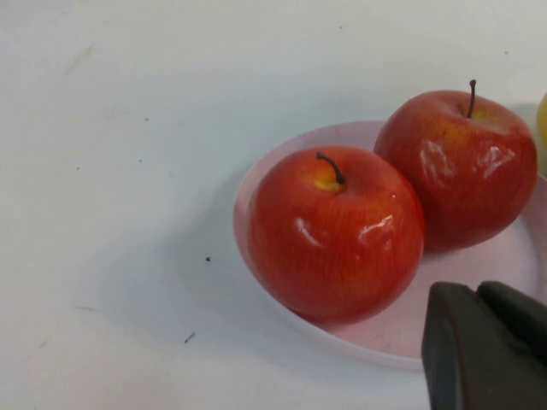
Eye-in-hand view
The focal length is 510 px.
- How far from pixel column 164, row 331 is the apples at pixel column 338, row 231? Give it in cm. Just the number.
= 11
- What depth would a depth sensor at the camera report for the apples at pixel column 338, row 231? Give it in cm. Just the number.
= 20
- Is pixel column 164, row 331 at a shallower depth than pixel column 278, row 263?
= Nope
- Given pixel column 514, row 66 and pixel column 319, row 312, return the one farther from the camera.
= pixel column 514, row 66
- Camera-to-pixel column 499, row 138 range? Give it in cm. Just the number.
= 23
- Please estimate how far pixel column 499, row 138 lies from pixel column 278, row 263. Give it in cm. Just the number.
= 11
- how far away is pixel column 69, row 166 from the camera in this shot
Give it in cm. Just the number.
= 35
